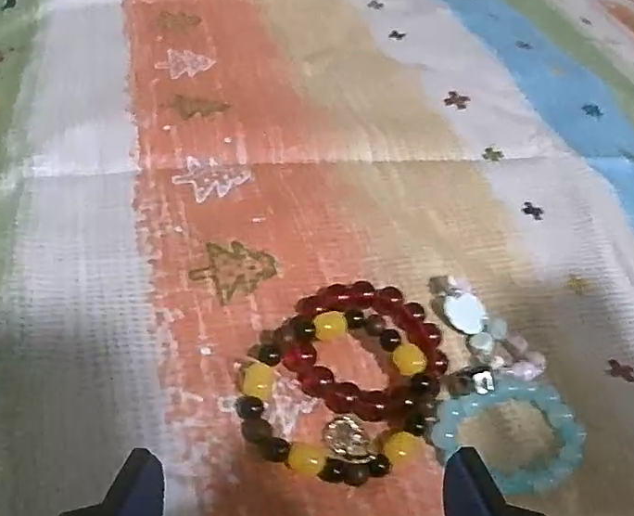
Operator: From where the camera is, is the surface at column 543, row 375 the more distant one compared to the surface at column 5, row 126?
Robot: No
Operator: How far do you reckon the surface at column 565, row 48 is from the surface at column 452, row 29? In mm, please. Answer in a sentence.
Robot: The Euclidean distance from the surface at column 565, row 48 to the surface at column 452, row 29 measures 144 mm.
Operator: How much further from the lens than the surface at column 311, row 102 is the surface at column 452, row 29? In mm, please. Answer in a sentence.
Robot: The depth of the surface at column 452, row 29 exceeds that of the surface at column 311, row 102 by 133 mm.
